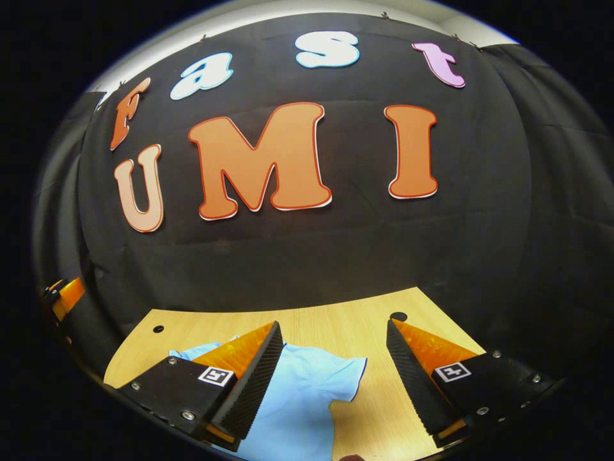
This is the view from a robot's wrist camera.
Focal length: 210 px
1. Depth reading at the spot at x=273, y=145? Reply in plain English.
It's about 0.469 m away.
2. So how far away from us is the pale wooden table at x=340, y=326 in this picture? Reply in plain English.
Approximately 0.522 m.
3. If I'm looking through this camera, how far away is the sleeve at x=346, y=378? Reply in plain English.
Roughly 0.322 m from the viewpoint.
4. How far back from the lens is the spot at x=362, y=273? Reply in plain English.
About 0.611 m.
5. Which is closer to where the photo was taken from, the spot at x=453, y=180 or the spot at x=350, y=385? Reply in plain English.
The spot at x=350, y=385 is in front.
